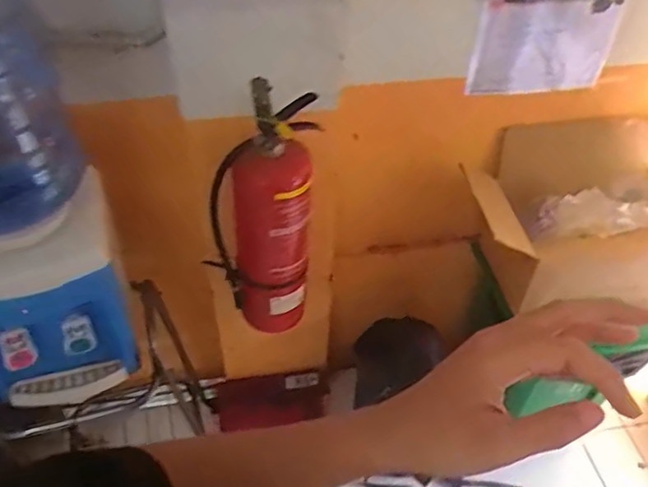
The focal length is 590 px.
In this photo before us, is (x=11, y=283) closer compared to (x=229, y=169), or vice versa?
(x=11, y=283)

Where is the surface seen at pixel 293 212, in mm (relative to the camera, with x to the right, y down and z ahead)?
(-58, -58, 1098)

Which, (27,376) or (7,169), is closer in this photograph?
(7,169)

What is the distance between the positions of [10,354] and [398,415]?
918 millimetres

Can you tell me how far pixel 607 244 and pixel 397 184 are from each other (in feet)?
1.59

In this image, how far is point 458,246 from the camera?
59.30 inches

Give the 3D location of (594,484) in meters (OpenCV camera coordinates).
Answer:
(0.752, 0.668, 1.627)

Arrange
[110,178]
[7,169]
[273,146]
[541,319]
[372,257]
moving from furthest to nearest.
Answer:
[372,257] > [110,178] > [273,146] > [7,169] > [541,319]

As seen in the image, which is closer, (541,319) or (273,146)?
(541,319)

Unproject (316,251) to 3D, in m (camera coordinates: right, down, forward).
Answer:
(-0.020, 0.020, 1.471)

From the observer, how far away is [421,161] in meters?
1.36

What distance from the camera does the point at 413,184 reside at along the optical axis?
1.40m

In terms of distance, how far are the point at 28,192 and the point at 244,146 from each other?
378 mm

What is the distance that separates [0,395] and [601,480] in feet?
5.04

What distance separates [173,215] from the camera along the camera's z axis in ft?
4.17

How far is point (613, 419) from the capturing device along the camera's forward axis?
1724 millimetres

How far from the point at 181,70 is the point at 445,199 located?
67.9 cm

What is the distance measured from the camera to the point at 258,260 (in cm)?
117.9

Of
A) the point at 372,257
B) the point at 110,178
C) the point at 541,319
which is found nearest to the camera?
the point at 541,319

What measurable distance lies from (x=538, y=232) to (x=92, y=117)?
100.4 cm

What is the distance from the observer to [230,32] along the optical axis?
3.600 feet

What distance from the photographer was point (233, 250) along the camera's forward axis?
122.9cm

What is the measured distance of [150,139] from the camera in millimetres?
1132
